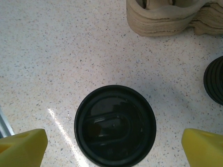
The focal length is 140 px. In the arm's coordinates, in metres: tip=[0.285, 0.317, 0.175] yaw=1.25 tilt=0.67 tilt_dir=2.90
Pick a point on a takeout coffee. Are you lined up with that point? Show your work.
Takeout coffee: pixel (114, 125)
Spot straight below the gripper: (117, 128)
Gap right in the picture: about -0.002 m
Gap up in the picture: about 0.003 m
Picture right, in the arm's axes = (cos(yaw), sin(yaw)) = (cos(1.25), sin(1.25)) = (0.315, 0.949)
Picture up, in the arm's axes = (-sin(yaw), cos(yaw)) = (-0.949, 0.315)
Move = gap right * picture right + gap up * picture up = -0.002 * (0.315, 0.949) + 0.003 * (-0.949, 0.315) = (-0.003, -0.001) m
Target = tip + move = (0.285, 0.317) + (-0.003, -0.001) = (0.282, 0.316) m
Length of the move = sqrt((-0.003)^2 + (-0.001)^2) = 0.003 m
Lined up (within 0.02 m)? 0.003 < 0.02, so yes
